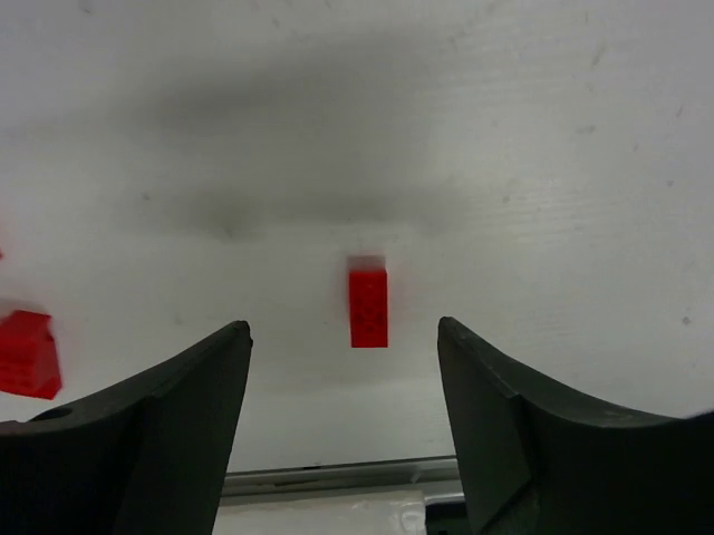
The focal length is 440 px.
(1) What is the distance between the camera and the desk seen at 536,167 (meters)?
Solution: 0.16 m
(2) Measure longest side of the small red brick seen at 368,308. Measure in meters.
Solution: 0.03 m
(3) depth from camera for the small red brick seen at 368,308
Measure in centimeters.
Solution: 18 cm
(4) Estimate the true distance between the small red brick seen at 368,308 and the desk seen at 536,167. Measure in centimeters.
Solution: 8 cm
